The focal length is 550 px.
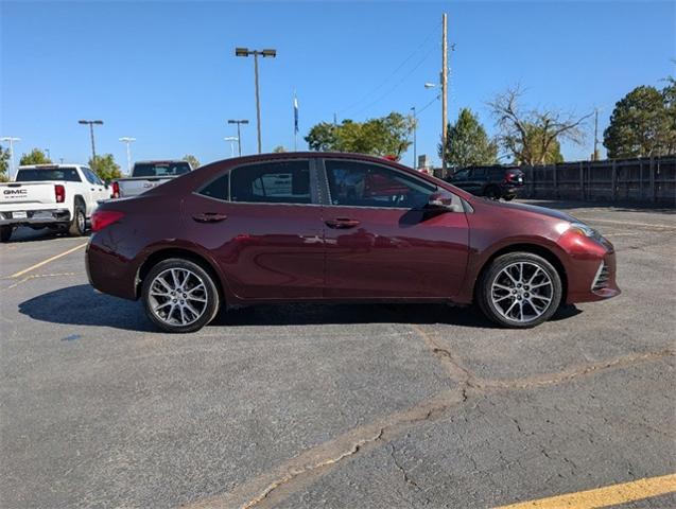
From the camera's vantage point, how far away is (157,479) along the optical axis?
2.75m

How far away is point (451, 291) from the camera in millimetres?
4883

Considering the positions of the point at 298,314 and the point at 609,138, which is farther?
the point at 609,138

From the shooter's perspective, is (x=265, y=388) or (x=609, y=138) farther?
(x=609, y=138)

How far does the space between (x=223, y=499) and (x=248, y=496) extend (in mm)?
118

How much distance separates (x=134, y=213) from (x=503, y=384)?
3.45 metres

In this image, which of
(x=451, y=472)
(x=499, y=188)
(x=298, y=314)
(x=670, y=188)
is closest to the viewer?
(x=451, y=472)

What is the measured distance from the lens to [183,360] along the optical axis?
437 centimetres

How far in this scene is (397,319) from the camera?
529cm

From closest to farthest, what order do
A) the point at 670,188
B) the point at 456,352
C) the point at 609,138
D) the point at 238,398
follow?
the point at 238,398, the point at 456,352, the point at 670,188, the point at 609,138

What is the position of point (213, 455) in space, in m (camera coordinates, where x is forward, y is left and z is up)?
(2.96, 0.67, -1.08)

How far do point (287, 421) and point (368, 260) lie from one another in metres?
1.84

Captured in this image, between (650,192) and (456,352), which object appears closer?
(456,352)

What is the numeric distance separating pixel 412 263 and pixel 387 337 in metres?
0.68

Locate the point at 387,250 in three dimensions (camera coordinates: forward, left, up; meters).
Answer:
(4.76, -0.43, 0.03)

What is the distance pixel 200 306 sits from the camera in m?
5.00

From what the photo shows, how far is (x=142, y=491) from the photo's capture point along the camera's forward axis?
266 cm

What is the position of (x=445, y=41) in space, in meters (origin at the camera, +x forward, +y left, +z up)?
(32.09, -6.24, 12.40)

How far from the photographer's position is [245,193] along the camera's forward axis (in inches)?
195

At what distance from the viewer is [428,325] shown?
201 inches

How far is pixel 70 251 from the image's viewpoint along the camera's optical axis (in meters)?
10.6

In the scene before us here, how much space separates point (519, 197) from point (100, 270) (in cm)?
2752

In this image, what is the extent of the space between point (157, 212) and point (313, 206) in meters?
1.41
